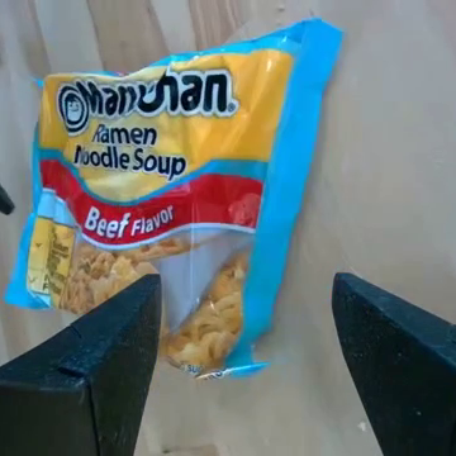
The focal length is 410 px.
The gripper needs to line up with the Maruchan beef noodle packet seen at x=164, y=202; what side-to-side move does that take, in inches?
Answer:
left: 1.1 in
